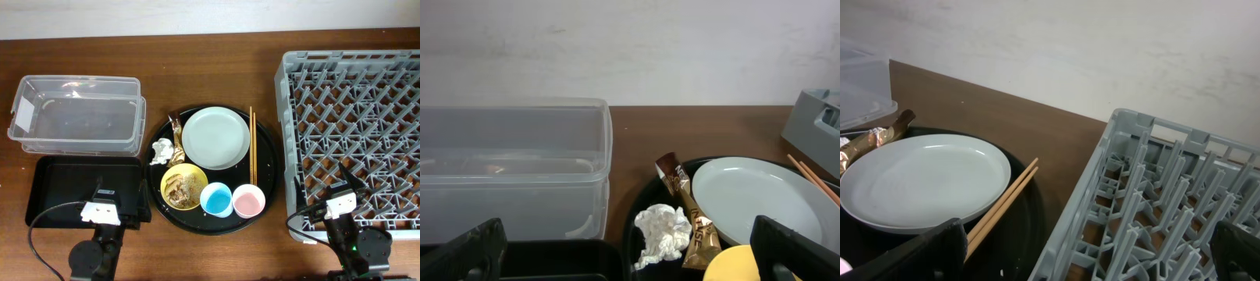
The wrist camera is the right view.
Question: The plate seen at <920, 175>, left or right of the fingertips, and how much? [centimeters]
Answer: 22.3 cm to the left

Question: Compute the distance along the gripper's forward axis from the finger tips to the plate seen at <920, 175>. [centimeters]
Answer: 21.3 cm

